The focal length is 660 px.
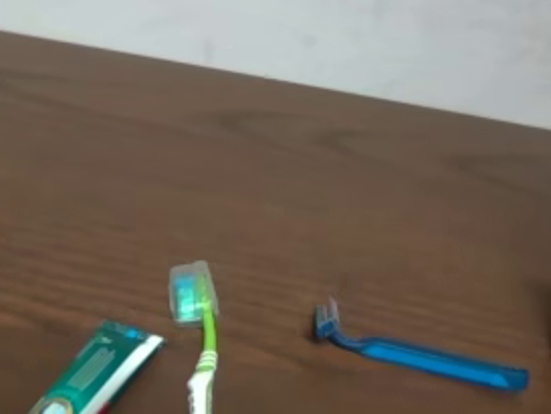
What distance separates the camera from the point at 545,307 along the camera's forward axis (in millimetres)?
402

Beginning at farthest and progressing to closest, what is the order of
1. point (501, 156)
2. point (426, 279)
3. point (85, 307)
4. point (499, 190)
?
1. point (501, 156)
2. point (499, 190)
3. point (426, 279)
4. point (85, 307)

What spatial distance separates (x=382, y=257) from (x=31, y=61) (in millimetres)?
344

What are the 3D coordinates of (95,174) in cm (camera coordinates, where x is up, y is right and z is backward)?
(2.2, -11.9, -43.2)

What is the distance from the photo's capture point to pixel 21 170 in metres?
0.421

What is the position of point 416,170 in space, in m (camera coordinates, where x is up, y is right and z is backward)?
(0.029, 0.111, -0.517)

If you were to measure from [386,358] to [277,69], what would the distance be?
0.343 m

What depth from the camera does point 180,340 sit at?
32.6cm

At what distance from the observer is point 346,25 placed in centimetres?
58.0

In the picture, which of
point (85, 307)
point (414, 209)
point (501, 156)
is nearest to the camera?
point (85, 307)

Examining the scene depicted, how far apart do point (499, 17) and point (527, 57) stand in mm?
49

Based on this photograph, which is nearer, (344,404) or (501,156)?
(344,404)

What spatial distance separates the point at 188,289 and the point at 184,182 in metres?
0.124

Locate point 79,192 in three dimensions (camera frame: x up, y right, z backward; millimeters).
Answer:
(9, -124, -412)

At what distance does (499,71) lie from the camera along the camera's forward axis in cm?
60.0

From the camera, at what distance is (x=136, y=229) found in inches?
15.49

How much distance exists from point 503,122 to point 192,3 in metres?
0.313

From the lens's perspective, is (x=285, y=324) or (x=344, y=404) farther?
(x=285, y=324)

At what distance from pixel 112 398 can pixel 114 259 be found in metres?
0.104

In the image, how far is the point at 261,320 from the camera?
34.9 centimetres

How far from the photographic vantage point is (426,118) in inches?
23.67

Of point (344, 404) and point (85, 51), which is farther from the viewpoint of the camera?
point (85, 51)

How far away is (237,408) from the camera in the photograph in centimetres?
30.0
